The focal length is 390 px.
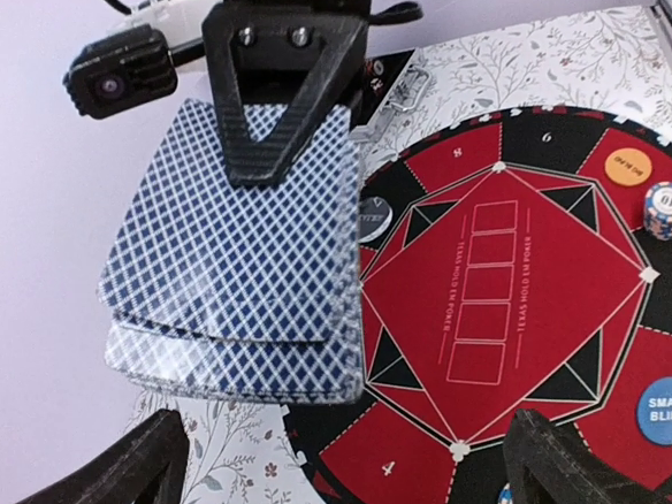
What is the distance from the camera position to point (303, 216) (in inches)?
4.25

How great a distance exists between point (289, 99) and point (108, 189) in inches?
19.37

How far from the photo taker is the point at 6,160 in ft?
1.296

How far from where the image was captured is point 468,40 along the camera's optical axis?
0.582 metres

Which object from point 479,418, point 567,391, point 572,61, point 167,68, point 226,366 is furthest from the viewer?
point 572,61

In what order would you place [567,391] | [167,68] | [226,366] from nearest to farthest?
1. [226,366]
2. [167,68]
3. [567,391]

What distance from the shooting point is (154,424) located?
83mm

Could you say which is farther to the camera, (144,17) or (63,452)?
(63,452)

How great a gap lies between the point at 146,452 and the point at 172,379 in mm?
19

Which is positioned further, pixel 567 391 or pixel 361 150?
pixel 361 150

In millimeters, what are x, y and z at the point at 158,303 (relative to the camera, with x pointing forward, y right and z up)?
(87, -43, -13)

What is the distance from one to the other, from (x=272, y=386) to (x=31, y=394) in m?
0.564

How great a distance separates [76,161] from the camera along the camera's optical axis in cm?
47.7

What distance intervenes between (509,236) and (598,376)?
157 millimetres

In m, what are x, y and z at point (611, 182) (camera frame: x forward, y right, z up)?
(0.304, 0.261, 0.064)

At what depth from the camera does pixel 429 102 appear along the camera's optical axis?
0.539 m

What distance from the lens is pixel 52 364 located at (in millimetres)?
449

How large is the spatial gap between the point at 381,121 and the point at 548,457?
22.35 inches

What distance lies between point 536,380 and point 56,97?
671 millimetres

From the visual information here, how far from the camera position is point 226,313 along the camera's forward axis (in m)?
0.091

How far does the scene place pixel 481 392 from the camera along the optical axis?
0.284m

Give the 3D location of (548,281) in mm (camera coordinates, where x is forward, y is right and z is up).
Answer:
(298, 179, -26)

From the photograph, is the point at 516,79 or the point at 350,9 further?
the point at 516,79
